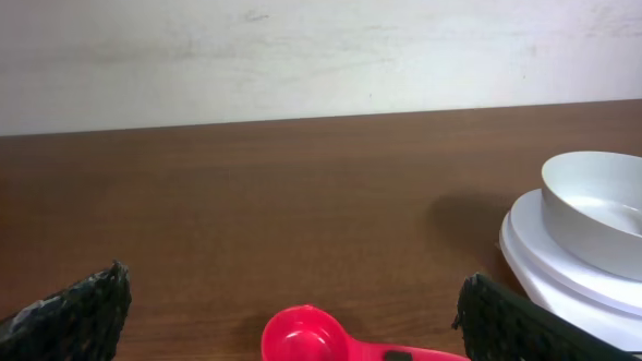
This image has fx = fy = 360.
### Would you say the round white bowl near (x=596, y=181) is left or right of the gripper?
I'm going with right.

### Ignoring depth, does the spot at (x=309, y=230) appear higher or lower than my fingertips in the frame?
The spot at (x=309, y=230) is higher in the frame.

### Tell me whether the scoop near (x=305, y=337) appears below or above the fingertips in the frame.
The scoop near (x=305, y=337) appears below the fingertips in the frame.

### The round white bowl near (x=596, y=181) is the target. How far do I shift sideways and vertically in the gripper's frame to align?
Move 26.5 cm to the right and 7.8 cm down.

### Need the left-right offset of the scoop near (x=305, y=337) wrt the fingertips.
Around 0.4 cm to the right.

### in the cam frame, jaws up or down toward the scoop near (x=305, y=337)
Down from the camera's view.

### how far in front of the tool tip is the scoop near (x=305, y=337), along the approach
About 9.8 cm, forward only.

